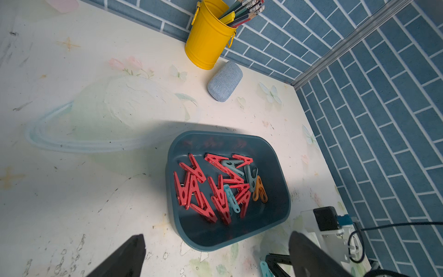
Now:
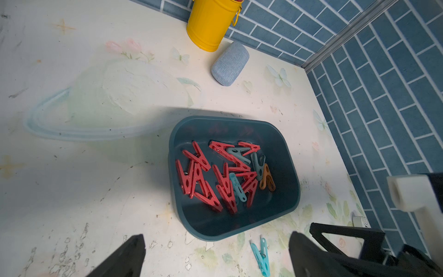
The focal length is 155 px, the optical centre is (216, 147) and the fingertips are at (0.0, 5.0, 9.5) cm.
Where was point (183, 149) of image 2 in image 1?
[179, 161]
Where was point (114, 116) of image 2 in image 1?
[114, 129]
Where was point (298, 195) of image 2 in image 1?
[289, 206]
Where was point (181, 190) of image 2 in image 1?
[177, 201]
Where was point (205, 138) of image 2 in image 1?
[200, 150]
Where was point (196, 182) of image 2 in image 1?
[192, 194]
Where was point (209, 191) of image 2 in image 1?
[204, 202]
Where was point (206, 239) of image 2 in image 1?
[201, 249]
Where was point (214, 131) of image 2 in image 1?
[210, 145]
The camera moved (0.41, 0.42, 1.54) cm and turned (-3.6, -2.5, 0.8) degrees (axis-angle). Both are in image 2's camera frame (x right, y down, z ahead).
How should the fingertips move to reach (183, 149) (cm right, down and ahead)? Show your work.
Same point in image 1: (179, 161)
Lens distortion: small
With the camera's turn undone = (179, 161) rotated by (3.6, 2.5, -0.8) degrees = (186, 152)
Disparity in x = 186 - 183 = 3 px, too small to triangulate
Depth by eye ≈ 27.8 cm
Right of the camera = (x - centre x) * depth / focal length = (183 - 216) * 27.8 / 155 = -5.9 cm
Down from the camera = (y - centre y) * depth / focal length = (149 - 147) * 27.8 / 155 = 0.4 cm
From the fingertips = (right, down, depth) - fingertips = (-5.9, 0.4, 27.8) - (0.0, 5.0, 9.5) = (-5.9, -4.6, 18.3) cm
Between the fingers? no
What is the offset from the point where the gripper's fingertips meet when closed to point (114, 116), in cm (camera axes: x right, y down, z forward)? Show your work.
Same point in image 1: (114, 129)
Lens distortion: small
With the camera's turn undone = (114, 129) rotated by (3.6, 2.5, -0.8) degrees = (122, 121)
Disparity in x = 122 - 114 = 8 px, too small to triangulate
Depth by eye ≈ 24.3 cm
Right of the camera ≈ -16.1 cm
Down from the camera ≈ -4.5 cm
From the fingertips = (right, down, depth) - fingertips = (-16.1, -4.5, 24.3) - (0.0, 5.0, 9.5) = (-16.1, -9.5, 14.8) cm
Between the fingers? no
